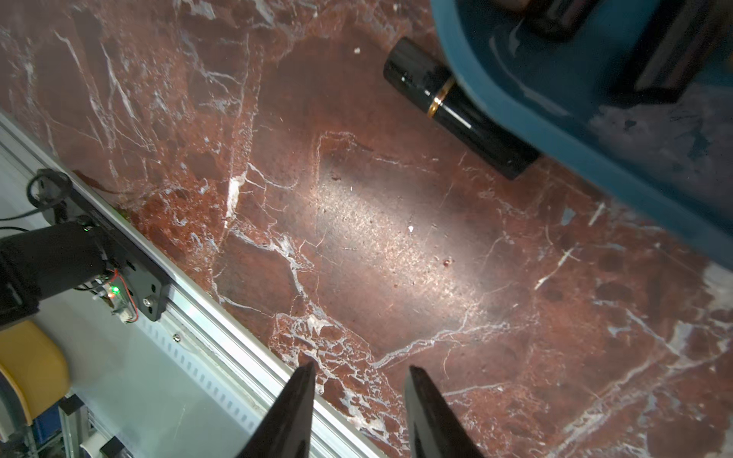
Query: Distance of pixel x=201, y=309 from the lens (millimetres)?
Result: I'd say 268 millimetres.
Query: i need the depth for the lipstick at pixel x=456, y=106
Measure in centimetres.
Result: The lipstick at pixel x=456, y=106 sits about 11.6 centimetres away.
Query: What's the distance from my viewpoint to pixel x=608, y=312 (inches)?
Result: Somewhere near 5.3 inches.
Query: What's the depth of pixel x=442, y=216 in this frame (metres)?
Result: Approximately 0.150 metres.
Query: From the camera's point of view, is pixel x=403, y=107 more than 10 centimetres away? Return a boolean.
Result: True
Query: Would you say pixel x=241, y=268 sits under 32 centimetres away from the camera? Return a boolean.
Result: True
